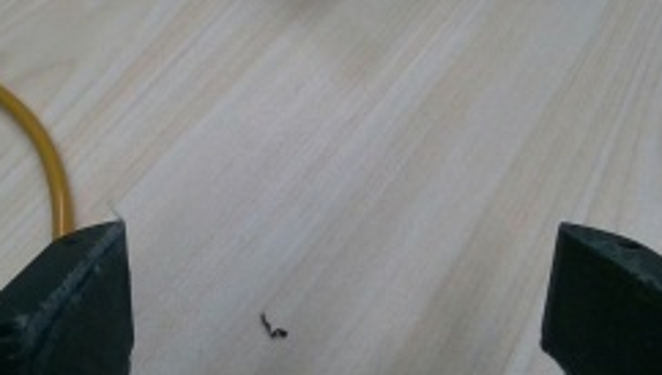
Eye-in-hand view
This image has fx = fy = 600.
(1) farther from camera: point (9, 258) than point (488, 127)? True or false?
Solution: False
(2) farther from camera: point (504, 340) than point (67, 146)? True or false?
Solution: False
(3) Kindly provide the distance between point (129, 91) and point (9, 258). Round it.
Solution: 0.06m
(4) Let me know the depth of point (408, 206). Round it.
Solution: 0.16m
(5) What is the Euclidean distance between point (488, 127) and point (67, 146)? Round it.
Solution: 0.12m
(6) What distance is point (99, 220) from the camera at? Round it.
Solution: 0.16m
